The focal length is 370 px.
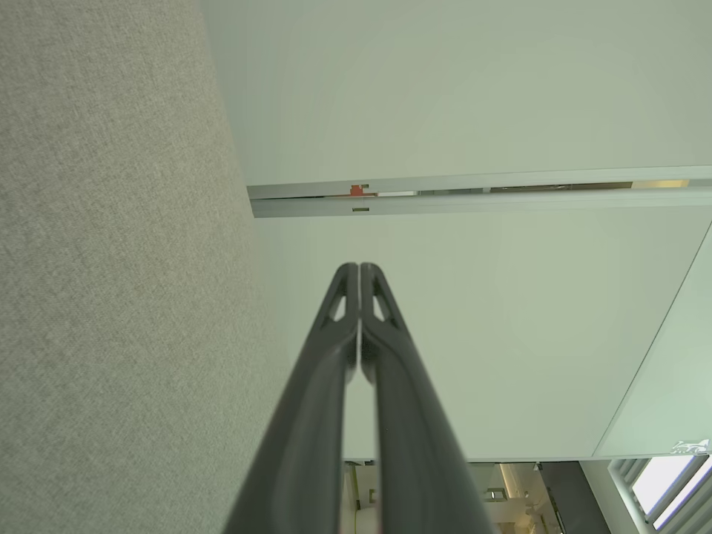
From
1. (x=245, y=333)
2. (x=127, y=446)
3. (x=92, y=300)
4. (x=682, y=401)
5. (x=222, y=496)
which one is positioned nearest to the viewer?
(x=92, y=300)

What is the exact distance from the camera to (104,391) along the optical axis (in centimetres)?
18.6

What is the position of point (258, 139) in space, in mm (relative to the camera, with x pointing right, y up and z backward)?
(-184, 244, -674)

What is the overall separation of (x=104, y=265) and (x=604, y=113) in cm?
78.0

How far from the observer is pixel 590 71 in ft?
1.96

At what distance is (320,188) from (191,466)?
556mm

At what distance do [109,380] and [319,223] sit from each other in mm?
607

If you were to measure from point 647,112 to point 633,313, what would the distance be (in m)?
0.50

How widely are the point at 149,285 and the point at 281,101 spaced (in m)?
0.52

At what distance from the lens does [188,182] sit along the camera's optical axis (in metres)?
0.27

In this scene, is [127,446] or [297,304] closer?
[127,446]

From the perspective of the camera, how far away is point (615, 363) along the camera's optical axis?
3.273ft

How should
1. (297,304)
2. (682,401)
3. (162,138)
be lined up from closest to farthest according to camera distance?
1. (162,138)
2. (297,304)
3. (682,401)

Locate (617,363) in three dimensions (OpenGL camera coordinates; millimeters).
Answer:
(720, -264, -998)

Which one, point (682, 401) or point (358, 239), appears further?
point (682, 401)

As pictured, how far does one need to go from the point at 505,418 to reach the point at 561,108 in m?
0.92

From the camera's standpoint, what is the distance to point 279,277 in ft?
2.81

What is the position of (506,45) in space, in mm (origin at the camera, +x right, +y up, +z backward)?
(249, 365, -578)

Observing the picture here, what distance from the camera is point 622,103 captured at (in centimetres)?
62.3

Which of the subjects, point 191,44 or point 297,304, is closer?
point 191,44

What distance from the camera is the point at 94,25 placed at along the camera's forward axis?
178 millimetres

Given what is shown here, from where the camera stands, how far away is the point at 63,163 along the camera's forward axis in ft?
0.53

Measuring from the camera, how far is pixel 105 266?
0.614 ft
